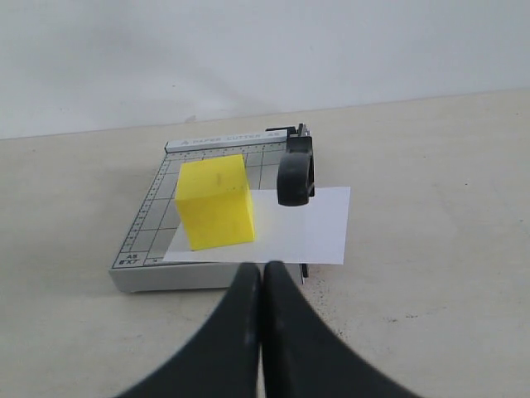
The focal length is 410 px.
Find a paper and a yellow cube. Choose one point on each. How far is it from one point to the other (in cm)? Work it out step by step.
Paper: pixel (302, 234), depth ≈ 37.5 cm
Yellow cube: pixel (212, 198), depth ≈ 34.5 cm
Gap in the image plane ≈ 8.6 cm
Depth gap = 37.5 - 34.5 = 3.0 cm
Total distance = √(gap in the image plane² + depth gap²) = √(8.6² + 3.0²) = 9.1 cm
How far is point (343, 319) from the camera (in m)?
0.34
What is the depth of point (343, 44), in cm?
59.0
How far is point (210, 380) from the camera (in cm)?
6.3
